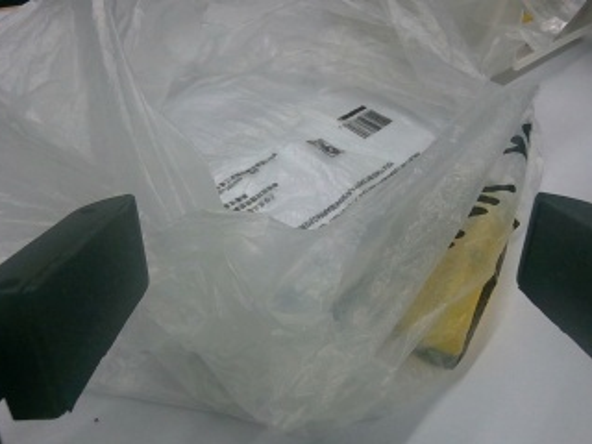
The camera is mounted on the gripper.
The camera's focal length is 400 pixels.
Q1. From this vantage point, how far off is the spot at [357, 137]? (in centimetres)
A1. The z-distance from the camera to the spot at [357, 137] is 26.8 cm.

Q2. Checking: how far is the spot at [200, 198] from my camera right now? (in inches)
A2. The depth of the spot at [200, 198] is 5.6 in.

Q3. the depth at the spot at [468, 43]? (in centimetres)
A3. Along the camera's viewing axis, the spot at [468, 43] is 29.6 cm out.

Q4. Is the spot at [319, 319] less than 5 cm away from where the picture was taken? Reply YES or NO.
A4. NO

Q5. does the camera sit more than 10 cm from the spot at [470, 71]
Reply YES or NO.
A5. YES

